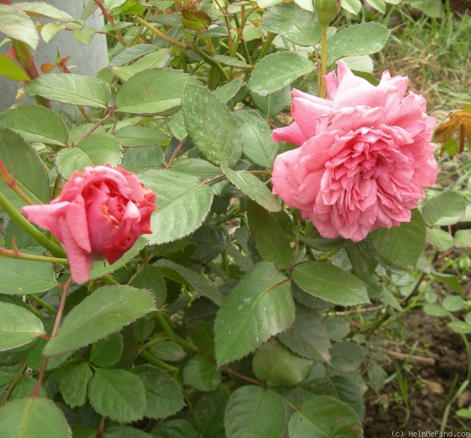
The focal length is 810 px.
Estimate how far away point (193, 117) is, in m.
0.44
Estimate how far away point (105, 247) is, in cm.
35.6
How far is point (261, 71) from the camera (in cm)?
49.4
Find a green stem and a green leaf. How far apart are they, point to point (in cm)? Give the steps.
Green stem: pixel (52, 336), depth ≈ 40.7 cm
Green leaf: pixel (100, 317), depth ≈ 38.6 cm
Difference across the image ≈ 3.0 cm
Depth difference = 40.7 - 38.6 = 2.1 cm
Straight-line distance = √(difference across the image² + depth difference²) = √(3.0² + 2.1²) = 3.7 cm
